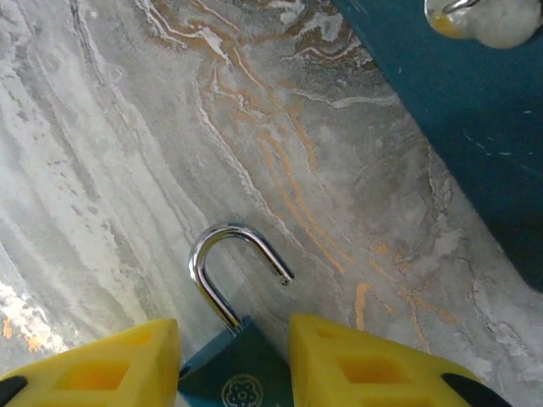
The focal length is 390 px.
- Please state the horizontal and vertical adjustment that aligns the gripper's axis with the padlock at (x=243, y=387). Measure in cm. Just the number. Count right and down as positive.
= [+0, +1]
